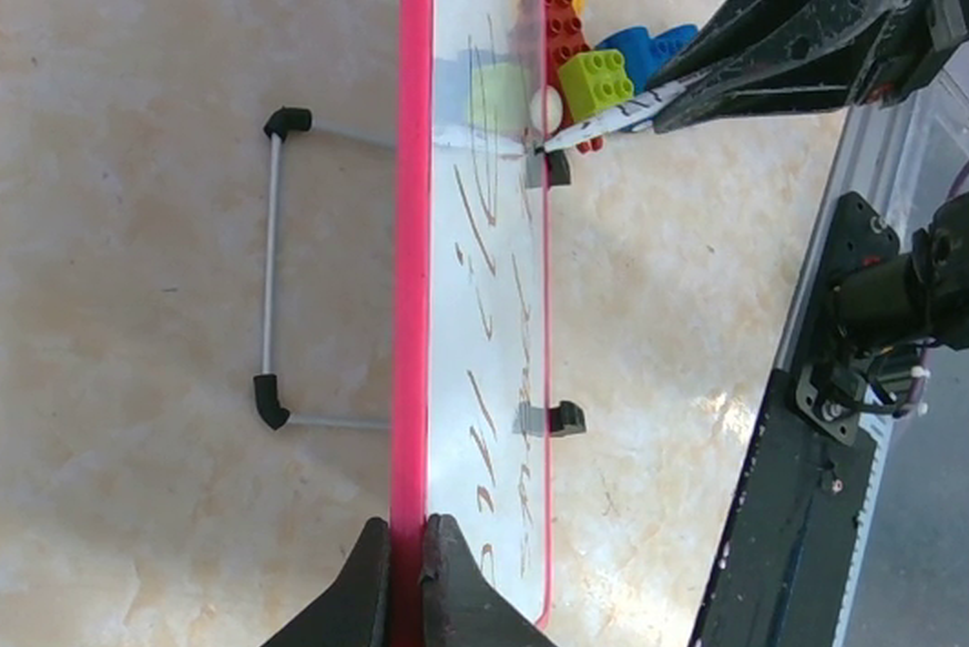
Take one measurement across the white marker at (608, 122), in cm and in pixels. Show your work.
Real size ≈ 6.4 cm
Edges: (544, 150), (682, 91)
Size in pixels = sqrt((682 - 544)^2 + (150 - 91)^2) = 150 px
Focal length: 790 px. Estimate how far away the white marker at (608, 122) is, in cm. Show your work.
Distance from the camera = focal length * real size / size in pixels = 790 * 6.4 / 150 = 33.7 cm
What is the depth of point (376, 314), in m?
0.40
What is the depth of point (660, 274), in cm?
50.5
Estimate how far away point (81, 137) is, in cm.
34.0
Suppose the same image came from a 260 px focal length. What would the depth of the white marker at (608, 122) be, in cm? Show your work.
Distance from the camera = focal length * real size / size in pixels = 260 * 6.4 / 150 = 11.1 cm
